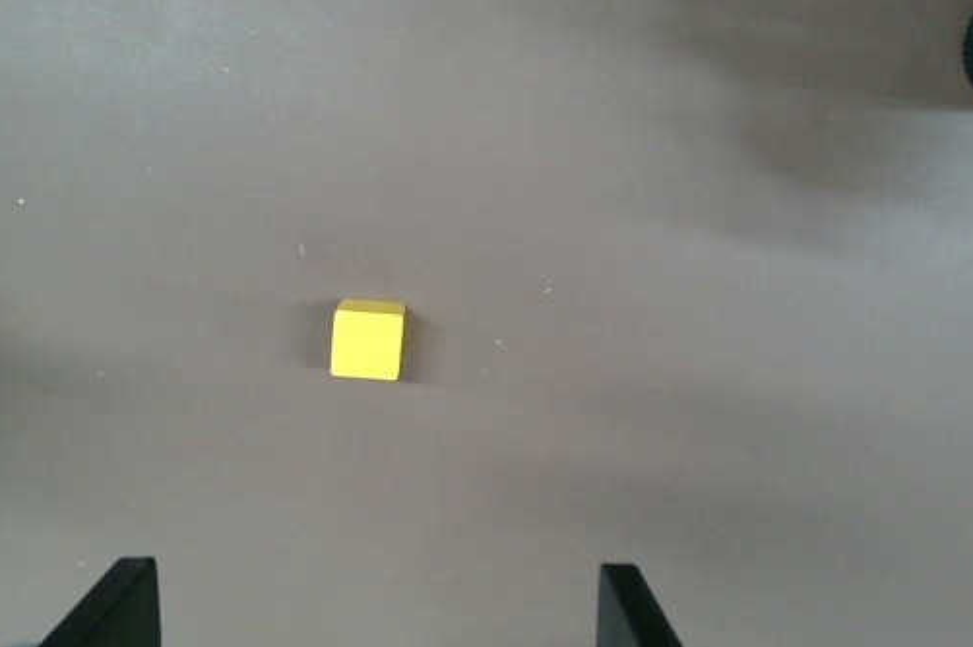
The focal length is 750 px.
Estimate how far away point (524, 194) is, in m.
0.569
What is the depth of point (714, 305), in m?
0.582
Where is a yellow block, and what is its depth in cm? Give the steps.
Location: (367, 334)
Edges: (364, 377), (370, 301)
Span in pixels = sqrt((370 - 364)^2 + (377 - 301)^2) = 76 px
True span: about 5.5 cm
Depth = focal length * true span / span in pixels = 750 * 5.5 / 76 = 54.3 cm
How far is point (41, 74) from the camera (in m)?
0.560
